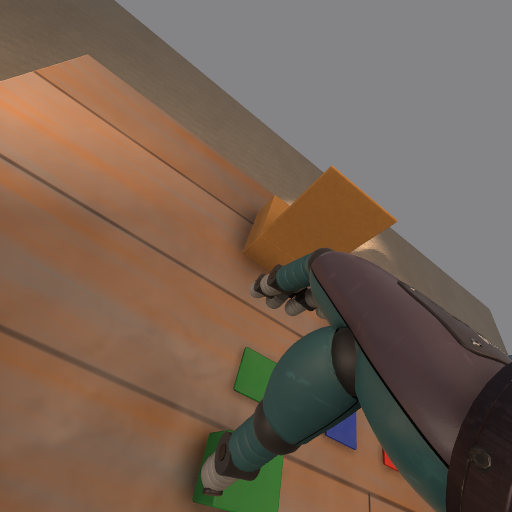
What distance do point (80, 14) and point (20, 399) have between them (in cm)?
245.3

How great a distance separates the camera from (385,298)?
0.093m

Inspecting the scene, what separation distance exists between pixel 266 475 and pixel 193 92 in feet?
7.685

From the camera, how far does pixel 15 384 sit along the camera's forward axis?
208 millimetres

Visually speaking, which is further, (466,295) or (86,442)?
(466,295)

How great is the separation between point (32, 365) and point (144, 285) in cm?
11.2

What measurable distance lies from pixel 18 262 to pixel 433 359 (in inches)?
12.19

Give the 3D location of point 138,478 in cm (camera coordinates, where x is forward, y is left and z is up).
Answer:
(22.0, 9.2, -17.4)

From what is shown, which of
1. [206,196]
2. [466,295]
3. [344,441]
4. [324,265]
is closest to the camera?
[324,265]

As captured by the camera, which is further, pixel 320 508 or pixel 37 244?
pixel 320 508

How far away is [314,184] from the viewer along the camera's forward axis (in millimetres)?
303

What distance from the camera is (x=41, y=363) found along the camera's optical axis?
0.729 ft

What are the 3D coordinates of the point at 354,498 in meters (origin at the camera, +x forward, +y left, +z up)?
(0.313, -0.109, -0.269)

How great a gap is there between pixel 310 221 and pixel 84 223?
250mm

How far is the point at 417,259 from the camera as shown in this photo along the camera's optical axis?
2.862 metres

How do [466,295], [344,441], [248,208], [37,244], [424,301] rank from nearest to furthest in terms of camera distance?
[424,301]
[37,244]
[344,441]
[248,208]
[466,295]

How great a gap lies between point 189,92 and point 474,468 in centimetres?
238.8

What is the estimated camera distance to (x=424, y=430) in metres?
0.063

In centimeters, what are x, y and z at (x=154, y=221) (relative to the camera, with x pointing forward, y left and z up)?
(34.9, 12.6, 4.3)

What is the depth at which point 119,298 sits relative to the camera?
11.03 inches

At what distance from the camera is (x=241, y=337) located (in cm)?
33.6

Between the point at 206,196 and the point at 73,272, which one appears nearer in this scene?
the point at 73,272

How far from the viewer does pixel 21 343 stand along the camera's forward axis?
222 millimetres
